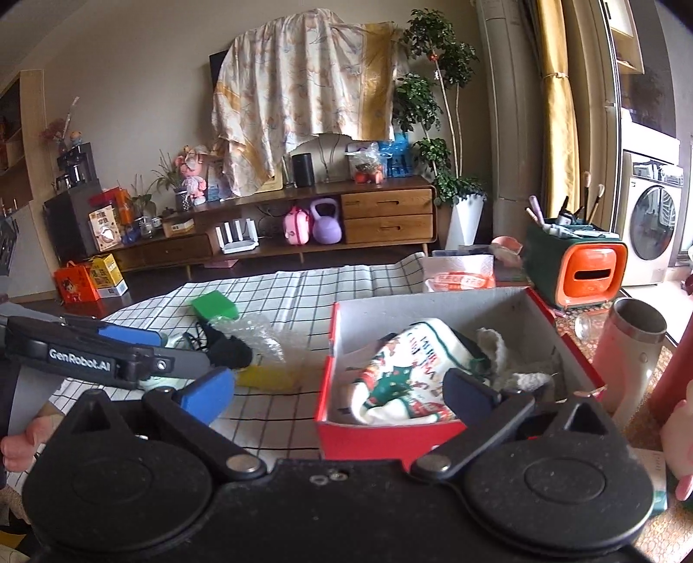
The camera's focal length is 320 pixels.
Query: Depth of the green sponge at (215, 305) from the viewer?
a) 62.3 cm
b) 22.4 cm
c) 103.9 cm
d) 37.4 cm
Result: a)
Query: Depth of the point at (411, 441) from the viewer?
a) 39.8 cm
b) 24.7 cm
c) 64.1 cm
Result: b)
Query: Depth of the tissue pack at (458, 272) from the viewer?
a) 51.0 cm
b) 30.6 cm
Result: a)
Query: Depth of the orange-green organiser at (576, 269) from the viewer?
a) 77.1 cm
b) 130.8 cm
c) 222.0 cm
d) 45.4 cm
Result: d)
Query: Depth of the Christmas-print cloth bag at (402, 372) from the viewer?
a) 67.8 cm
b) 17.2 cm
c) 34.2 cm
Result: c)
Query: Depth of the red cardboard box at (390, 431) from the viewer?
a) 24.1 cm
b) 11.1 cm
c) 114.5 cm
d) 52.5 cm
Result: a)
